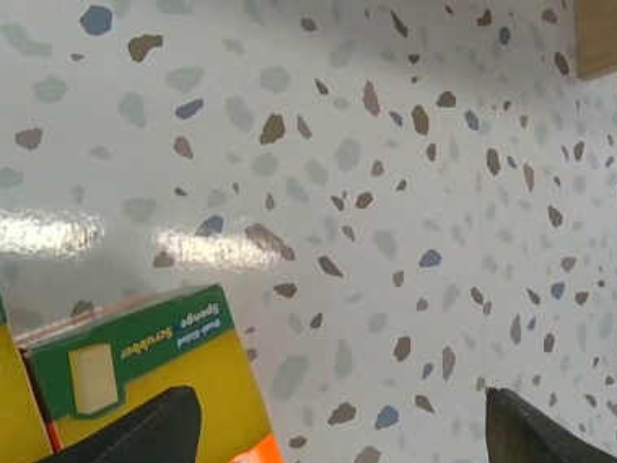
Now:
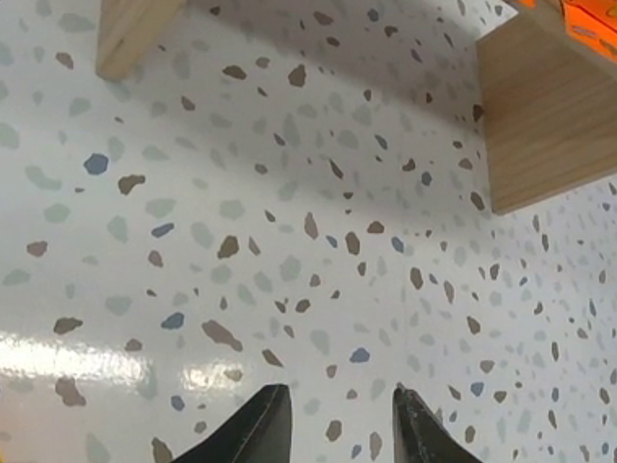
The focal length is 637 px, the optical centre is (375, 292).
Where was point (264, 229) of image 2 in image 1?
[315, 104]
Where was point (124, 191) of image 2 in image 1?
[137, 57]
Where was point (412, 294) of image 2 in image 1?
[488, 181]
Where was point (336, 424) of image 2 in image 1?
[404, 341]
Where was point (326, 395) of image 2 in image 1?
[393, 307]
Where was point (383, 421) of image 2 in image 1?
[456, 334]
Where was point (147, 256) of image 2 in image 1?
[172, 144]
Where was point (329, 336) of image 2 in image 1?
[395, 237]
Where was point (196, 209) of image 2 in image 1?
[230, 80]
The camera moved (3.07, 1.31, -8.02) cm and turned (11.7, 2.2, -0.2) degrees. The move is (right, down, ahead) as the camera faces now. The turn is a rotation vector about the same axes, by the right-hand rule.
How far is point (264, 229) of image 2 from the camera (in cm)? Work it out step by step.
In image 1: (315, 104)
Lens distortion: small
With the camera's turn undone = (315, 104) rotated by (-11.7, -2.2, 0.2) degrees = (293, 238)
Shift in x = 293 - 264 = 29 px
Pixels from centre = 293 - 375 = -82 px
Depth = (focal length * move right - pixels from centre * move ahead) / shift = (637 * 3.07 - (-82) * (-8.02)) / 29 = (1955.59 - 657.64) / 29 = 1297.95 / 29 = 44.8 cm
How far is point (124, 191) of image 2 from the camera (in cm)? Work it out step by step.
In image 1: (137, 57)
Lens distortion: small
With the camera's turn undone = (137, 57) rotated by (-11.7, -2.2, 0.2) degrees = (122, 193)
Shift in x = 122 - 124 = -2 px, too small to triangulate
Depth ≈ 38.2 cm
